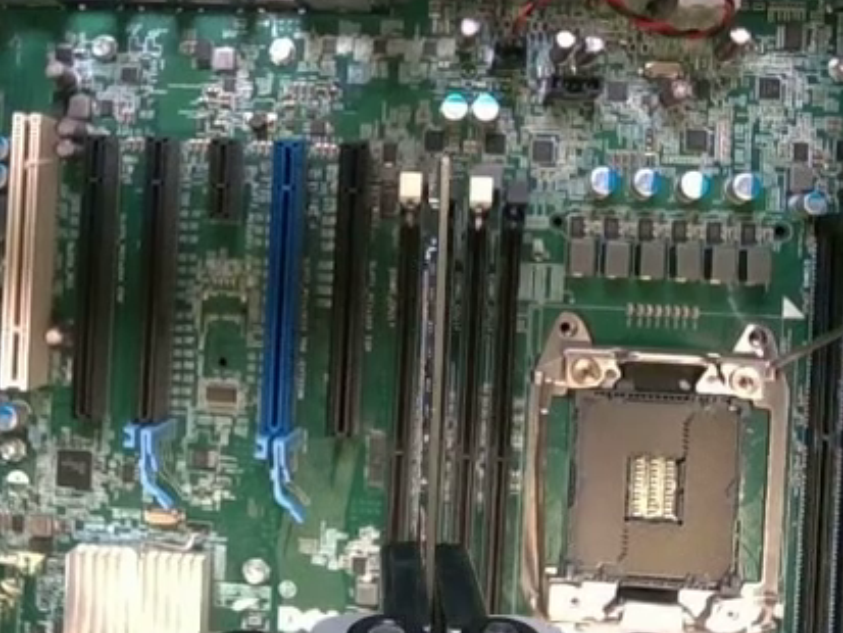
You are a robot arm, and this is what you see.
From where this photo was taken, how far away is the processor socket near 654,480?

about 10 inches

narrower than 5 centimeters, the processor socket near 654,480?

no

